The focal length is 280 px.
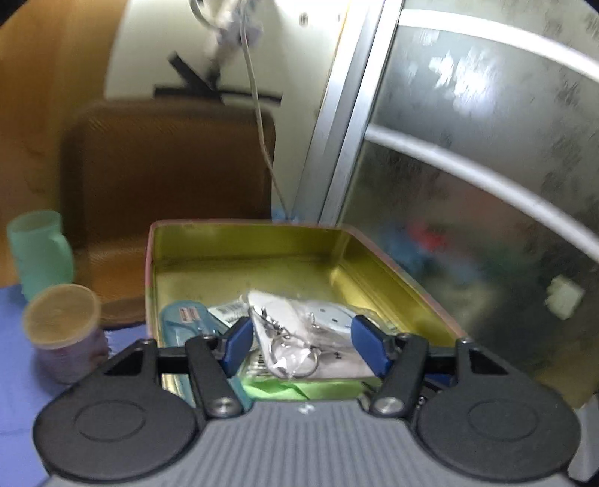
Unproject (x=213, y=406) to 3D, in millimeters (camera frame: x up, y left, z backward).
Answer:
(-36, 23, -58)

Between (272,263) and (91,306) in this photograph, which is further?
(272,263)

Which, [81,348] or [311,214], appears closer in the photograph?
[81,348]

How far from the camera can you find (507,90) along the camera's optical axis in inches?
11.71

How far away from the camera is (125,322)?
9.63 inches

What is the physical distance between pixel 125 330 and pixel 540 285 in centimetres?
55.7

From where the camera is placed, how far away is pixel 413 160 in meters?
0.452

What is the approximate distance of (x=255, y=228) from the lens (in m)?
0.377

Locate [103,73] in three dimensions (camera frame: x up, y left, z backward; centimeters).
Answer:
(24.7, 27.4, -23.5)

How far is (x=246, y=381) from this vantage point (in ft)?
0.699

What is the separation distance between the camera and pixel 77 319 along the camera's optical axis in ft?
0.560

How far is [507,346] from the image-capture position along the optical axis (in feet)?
1.216

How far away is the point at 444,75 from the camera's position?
1.207ft

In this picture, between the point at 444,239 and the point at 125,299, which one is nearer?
the point at 125,299

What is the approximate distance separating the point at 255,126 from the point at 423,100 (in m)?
0.299

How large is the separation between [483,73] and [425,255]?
1.140 feet

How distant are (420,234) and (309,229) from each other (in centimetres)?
20.7

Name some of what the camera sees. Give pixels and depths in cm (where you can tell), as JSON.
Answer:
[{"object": "open pink tin", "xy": [240, 262], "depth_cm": 39.1}, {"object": "lidded purple cup", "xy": [64, 330]}, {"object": "clear plastic pouch", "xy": [300, 333]}, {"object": "blue packet", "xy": [184, 322], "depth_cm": 22.5}, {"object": "frosted glass door", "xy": [487, 187]}, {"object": "blue cloth", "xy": [23, 412]}]
